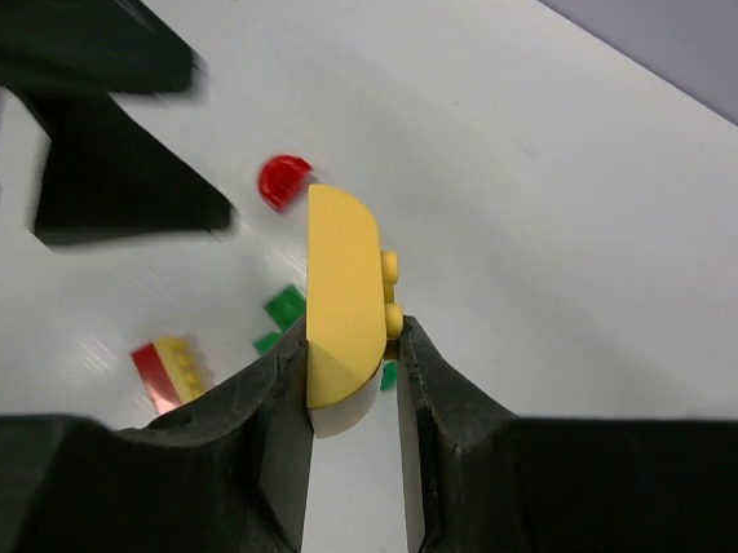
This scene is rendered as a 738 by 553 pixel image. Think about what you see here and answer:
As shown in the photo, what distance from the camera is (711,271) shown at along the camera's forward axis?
1.475 feet

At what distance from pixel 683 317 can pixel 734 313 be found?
48mm

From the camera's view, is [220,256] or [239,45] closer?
[220,256]

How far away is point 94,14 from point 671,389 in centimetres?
47.5

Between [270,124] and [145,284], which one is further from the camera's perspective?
[270,124]

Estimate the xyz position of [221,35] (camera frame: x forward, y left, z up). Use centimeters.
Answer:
(48.6, 14.3, 23.4)

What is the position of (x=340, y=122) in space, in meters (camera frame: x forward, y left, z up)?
(0.471, 0.027, 0.144)

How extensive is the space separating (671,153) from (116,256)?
0.518 metres

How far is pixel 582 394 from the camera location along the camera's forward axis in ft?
1.399

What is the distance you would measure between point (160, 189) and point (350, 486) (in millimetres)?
297

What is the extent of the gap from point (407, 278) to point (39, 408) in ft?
1.059

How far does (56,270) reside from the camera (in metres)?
0.439

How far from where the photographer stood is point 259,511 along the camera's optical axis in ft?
0.246

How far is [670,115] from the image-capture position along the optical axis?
480 millimetres

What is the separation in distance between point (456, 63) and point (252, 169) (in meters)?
0.222

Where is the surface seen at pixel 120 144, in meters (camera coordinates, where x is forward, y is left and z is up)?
(0.209, 0.103, 0.055)

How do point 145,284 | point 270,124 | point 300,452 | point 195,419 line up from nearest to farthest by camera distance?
1. point 195,419
2. point 300,452
3. point 145,284
4. point 270,124

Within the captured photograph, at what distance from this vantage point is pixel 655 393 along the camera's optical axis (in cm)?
42.8

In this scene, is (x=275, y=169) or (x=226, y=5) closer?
(x=275, y=169)

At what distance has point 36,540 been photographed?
0.032m

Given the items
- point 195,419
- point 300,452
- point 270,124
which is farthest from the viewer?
point 270,124

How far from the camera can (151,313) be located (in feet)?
1.424

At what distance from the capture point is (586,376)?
1.409ft
